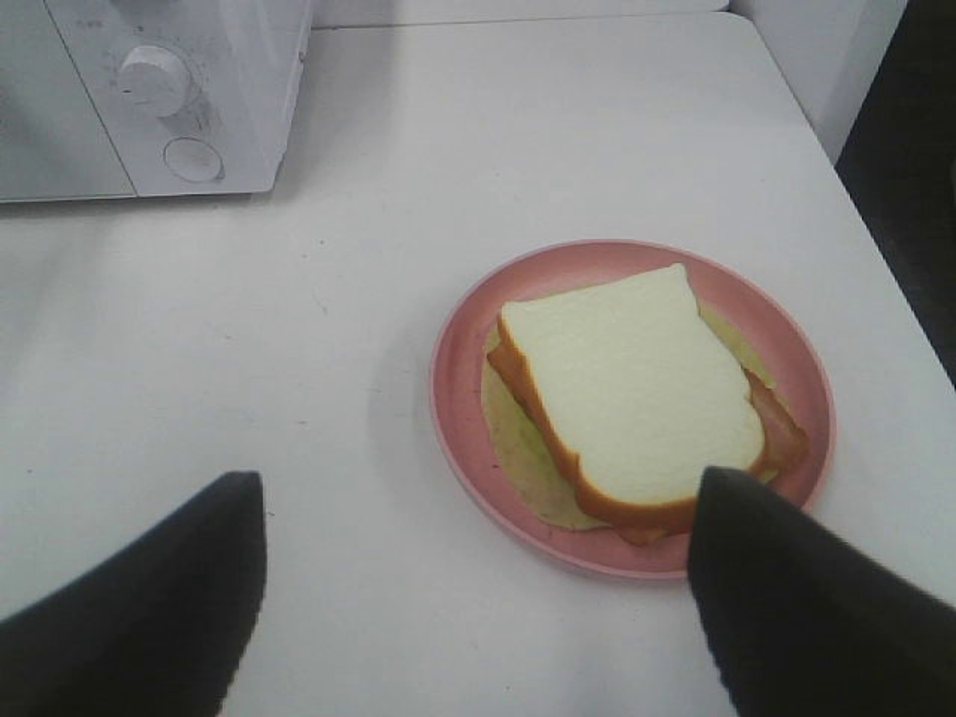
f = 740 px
the round pink plate near [466, 432] lateral position vs fingertips: 0.1cm left
the sandwich near [628, 389] sideways correction: 7.8cm right
the sandwich near [628, 389] forward distance from tips along the approach axis: 22.7cm
jaw tips to the round pink plate near [466, 432] forward along the approach axis: 25.3cm
